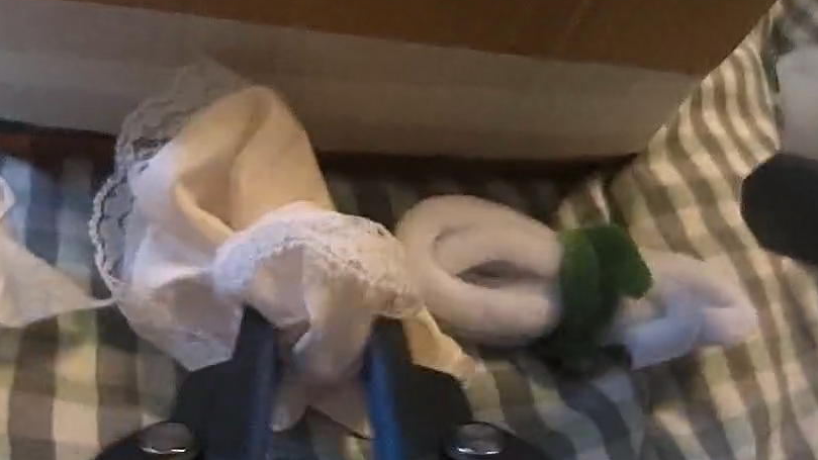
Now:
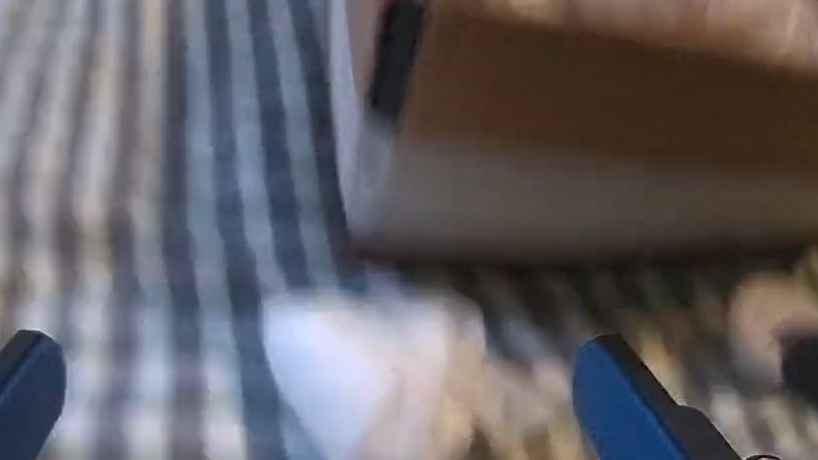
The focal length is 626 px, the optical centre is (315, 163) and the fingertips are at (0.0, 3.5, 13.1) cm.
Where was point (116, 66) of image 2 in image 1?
out of view
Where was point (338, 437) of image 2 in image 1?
out of view
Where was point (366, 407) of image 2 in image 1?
out of view
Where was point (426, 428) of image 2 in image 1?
out of view
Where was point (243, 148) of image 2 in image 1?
out of view
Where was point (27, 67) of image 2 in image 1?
out of view
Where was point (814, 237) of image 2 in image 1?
[600, 161]
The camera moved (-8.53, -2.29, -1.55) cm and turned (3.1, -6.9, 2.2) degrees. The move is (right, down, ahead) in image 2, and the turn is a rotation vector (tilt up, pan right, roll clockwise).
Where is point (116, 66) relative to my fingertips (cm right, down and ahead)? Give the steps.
Same point in image 1: out of view, so can't triangulate
Depth by eye ≈ 23.4 cm
Right of the camera ≈ -7.8 cm
Down from the camera ≈ -3.8 cm
Offset = (right, down, depth) - fingertips = (-7.8, -3.8, 23.4) - (0.0, 3.5, 13.1) = (-7.8, -7.3, 10.3) cm
Between the fingers? no
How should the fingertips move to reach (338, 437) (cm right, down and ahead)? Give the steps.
Same point in image 1: out of view, so can't triangulate
Depth by eye ≈ 11.6 cm
Right of the camera ≈ 0.4 cm
Down from the camera ≈ 5.4 cm
Offset = (right, down, depth) - fingertips = (0.4, 5.4, 11.6) - (0.0, 3.5, 13.1) = (0.4, 1.9, -1.5) cm
Between the fingers? maybe
